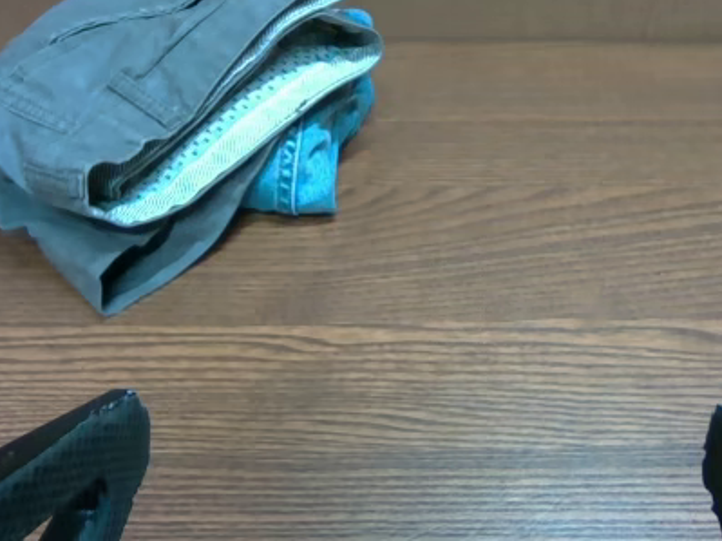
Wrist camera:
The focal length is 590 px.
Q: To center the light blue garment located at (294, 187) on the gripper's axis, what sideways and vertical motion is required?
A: Shift 8.5 centimeters to the left and 7.1 centimeters down.
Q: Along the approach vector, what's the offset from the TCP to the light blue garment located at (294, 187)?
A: About 26.3 centimeters along the axis.
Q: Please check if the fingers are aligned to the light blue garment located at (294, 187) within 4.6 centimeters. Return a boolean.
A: False
